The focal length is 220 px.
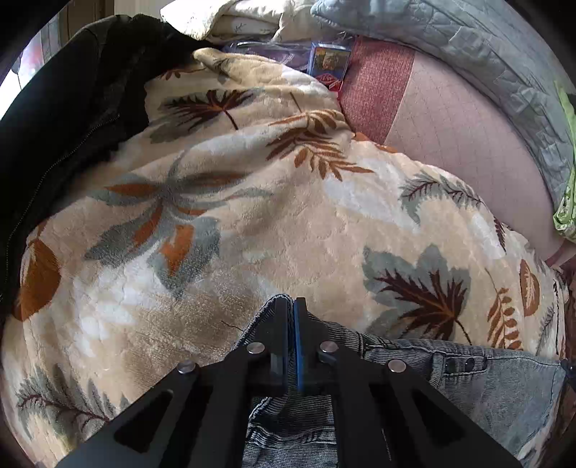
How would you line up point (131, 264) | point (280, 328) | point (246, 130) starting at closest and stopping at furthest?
1. point (280, 328)
2. point (131, 264)
3. point (246, 130)

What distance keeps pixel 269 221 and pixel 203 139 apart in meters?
0.129

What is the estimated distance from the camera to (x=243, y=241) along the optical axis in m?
0.157

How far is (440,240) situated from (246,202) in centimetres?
21.4

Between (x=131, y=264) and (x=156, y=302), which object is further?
(x=131, y=264)

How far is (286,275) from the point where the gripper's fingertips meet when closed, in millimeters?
33

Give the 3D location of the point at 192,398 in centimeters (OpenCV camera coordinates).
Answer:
(-2.8, 4.5, 5.0)

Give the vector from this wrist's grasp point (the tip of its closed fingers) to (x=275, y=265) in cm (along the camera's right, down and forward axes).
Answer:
(-0.8, -2.2, 3.1)

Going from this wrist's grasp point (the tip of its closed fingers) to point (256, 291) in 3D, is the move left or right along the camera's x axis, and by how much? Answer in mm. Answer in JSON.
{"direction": "left", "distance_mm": 21}

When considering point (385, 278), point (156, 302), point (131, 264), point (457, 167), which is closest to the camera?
point (156, 302)

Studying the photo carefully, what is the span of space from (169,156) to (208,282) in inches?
4.73

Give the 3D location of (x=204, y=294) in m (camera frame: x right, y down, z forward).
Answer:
(-0.051, 0.029, 0.129)

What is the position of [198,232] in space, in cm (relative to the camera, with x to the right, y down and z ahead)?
(-6.2, -1.1, 14.5)

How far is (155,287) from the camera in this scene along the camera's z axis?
0.117 m

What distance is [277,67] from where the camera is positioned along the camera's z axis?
25.1 cm

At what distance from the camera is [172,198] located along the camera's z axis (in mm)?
164

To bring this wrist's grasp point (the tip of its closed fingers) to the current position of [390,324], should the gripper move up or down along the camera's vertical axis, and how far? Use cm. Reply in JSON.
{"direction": "down", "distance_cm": 2.7}

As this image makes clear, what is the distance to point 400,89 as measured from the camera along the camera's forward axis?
0.237 m

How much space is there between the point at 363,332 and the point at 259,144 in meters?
0.194

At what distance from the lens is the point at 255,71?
0.247 m

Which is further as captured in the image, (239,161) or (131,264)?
(239,161)

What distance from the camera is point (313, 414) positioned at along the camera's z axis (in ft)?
0.342

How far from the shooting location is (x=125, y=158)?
18.3cm

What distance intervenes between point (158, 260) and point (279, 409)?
4.75 inches

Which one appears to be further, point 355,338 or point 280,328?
point 355,338

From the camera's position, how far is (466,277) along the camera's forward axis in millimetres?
192

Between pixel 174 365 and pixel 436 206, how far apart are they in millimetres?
317
